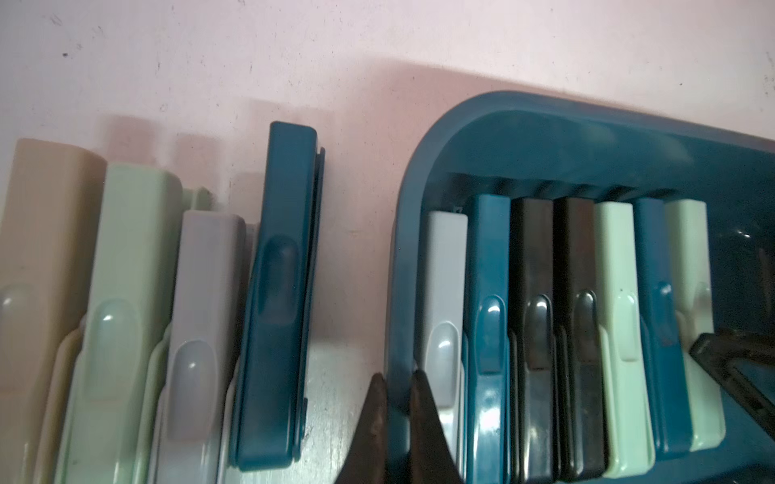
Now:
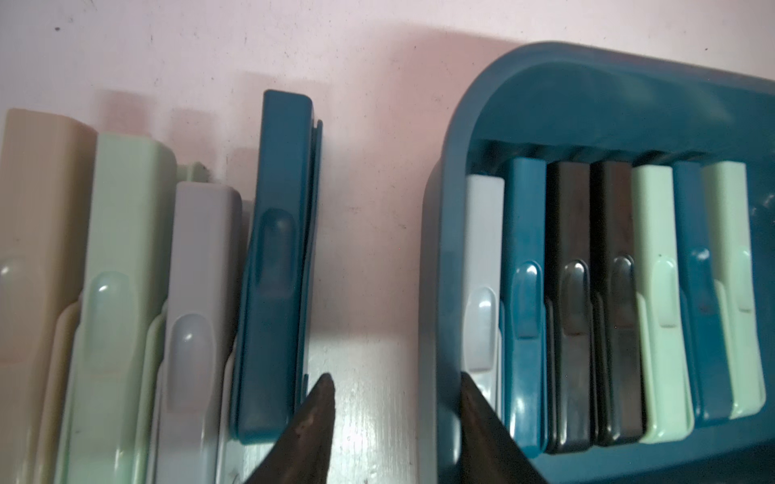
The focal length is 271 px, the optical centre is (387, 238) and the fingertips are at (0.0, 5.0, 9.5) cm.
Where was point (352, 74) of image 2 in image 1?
[353, 102]
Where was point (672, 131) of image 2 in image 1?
[637, 168]
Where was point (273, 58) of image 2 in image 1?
[277, 86]
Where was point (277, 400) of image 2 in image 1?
[278, 426]
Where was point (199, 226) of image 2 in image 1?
[204, 253]
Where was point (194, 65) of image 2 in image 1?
[200, 91]
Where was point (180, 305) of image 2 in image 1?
[184, 333]
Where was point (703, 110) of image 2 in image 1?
[665, 153]
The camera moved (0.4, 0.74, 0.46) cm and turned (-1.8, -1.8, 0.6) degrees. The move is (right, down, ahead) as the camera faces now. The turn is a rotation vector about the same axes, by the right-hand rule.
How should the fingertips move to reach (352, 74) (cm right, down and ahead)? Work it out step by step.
In image 1: (353, 102)
Lens distortion: small
With the camera's turn undone = (353, 102) rotated by (1.8, 1.8, -0.6) degrees = (360, 92)
Disparity in y = 92 - 74 = 18 px
Pixels from centre = 92 - 238 = -146 px
Depth = (focal length * move down - pixels from centre * move ahead) / disparity = (271 * 0.74 - (-146) * 0.46) / 18 = (200.54 - (-67.16)) / 18 = 267.7 / 18 = 14.9 cm
Right of the camera ≈ -1.9 cm
Down from the camera ≈ -8.5 cm
Offset = (right, down, depth) - fingertips = (-1.9, -8.5, 14.9) - (0.0, 5.0, 9.5) = (-1.9, -13.5, 5.4) cm
If I closed now, would that point be between the fingertips? no
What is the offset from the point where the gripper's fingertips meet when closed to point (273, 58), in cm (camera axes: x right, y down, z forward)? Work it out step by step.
In image 1: (277, 86)
Lens distortion: small
With the camera's turn undone = (277, 86) rotated by (1.8, 1.8, -0.6) degrees = (283, 78)
Disparity in y = 78 - 58 = 20 px
Pixels from centre = 78 - 238 = -160 px
Depth = (focal length * move down - pixels from centre * move ahead) / disparity = (271 * 0.74 - (-160) * 0.46) / 20 = (200.54 - (-73.6)) / 20 = 274.14 / 20 = 13.7 cm
Right of the camera ≈ -5.8 cm
Down from the camera ≈ -8.5 cm
Offset = (right, down, depth) - fingertips = (-5.8, -8.5, 13.7) - (0.0, 5.0, 9.5) = (-5.8, -13.5, 4.2) cm
If I closed now, would that point be between the fingertips? no
